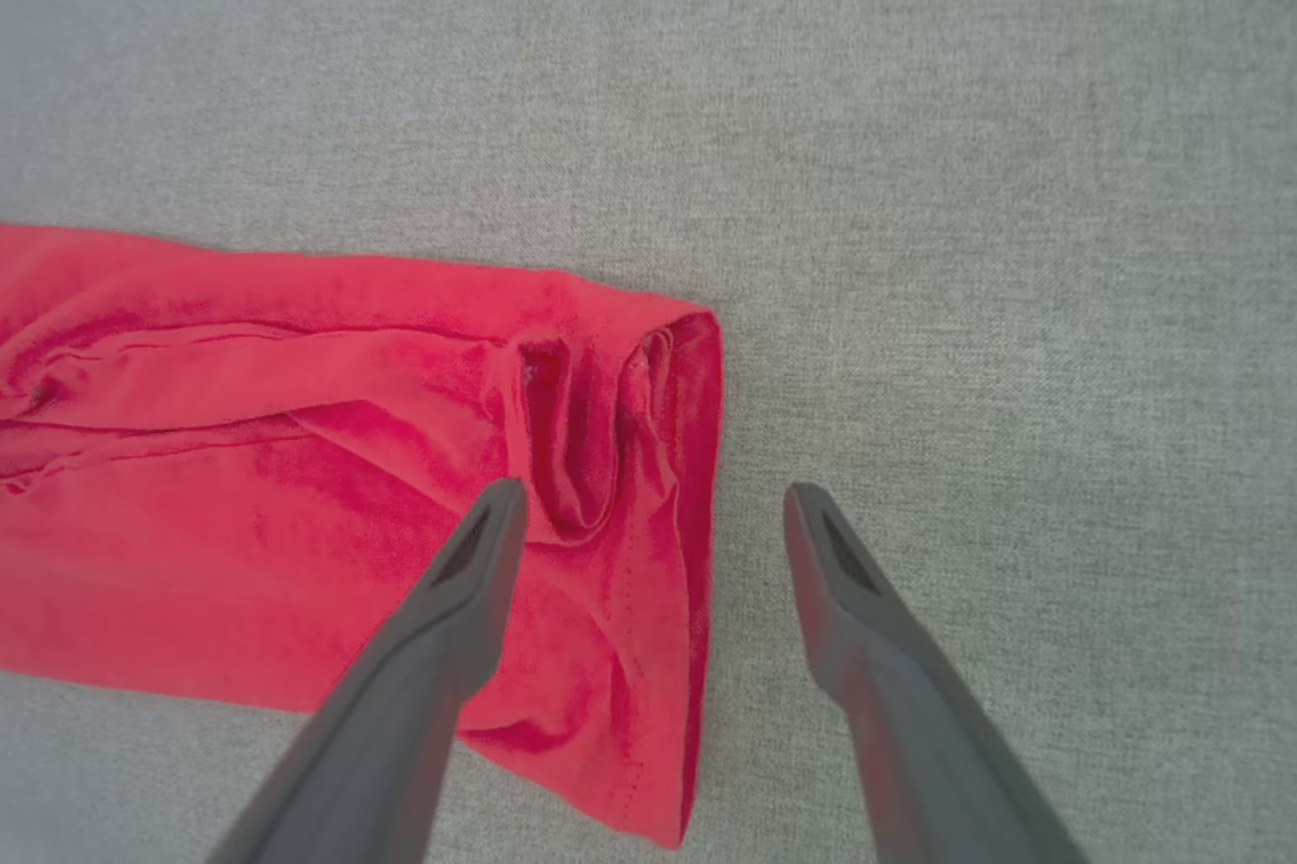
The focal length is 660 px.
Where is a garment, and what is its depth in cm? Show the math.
Location: (158, 441)
Edges: (229, 700), (268, 253)
Span in pixels = sqrt((268 - 229)^2 + (700 - 253)^2) = 449 px
Physical span: about 12.7 cm
Distance from the camera = focal length * physical span / span in pixels = 660 * 12.7 / 449 = 18.7 cm
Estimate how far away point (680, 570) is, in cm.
13.9
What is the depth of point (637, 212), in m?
0.178
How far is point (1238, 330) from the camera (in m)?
0.140
